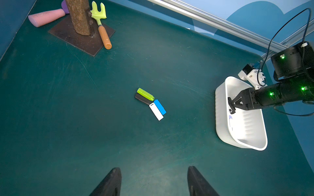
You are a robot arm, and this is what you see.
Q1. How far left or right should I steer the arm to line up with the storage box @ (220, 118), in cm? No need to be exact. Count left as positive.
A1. -21

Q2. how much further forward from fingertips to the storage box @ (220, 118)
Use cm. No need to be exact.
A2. 23

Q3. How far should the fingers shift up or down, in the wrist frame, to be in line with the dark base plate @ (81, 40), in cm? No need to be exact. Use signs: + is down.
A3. -9

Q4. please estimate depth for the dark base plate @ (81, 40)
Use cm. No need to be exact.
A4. 35

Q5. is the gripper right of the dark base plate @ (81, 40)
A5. yes

